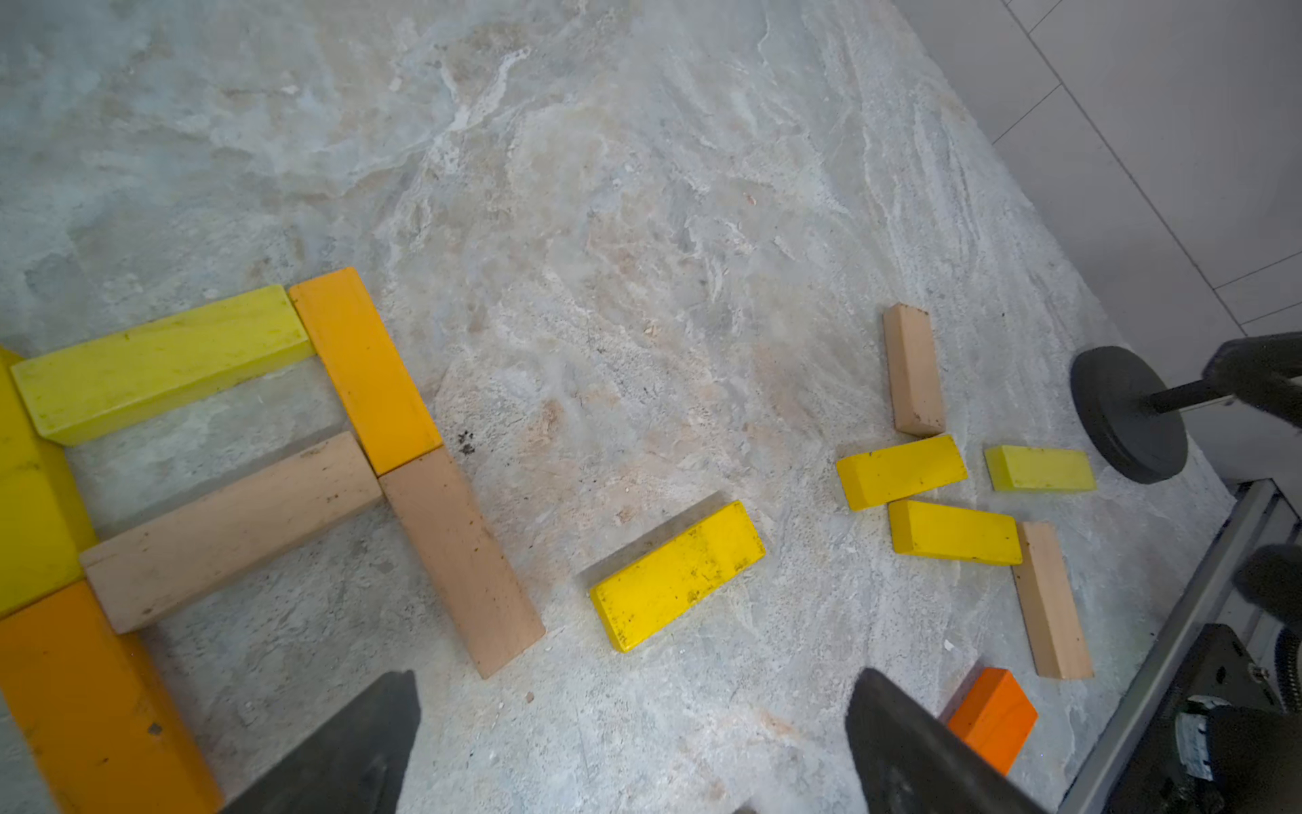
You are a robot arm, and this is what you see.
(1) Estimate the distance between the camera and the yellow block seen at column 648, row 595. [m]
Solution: 0.209 metres
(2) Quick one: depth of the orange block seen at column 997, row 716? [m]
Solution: 0.250 metres
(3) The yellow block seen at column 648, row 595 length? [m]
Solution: 0.089 metres
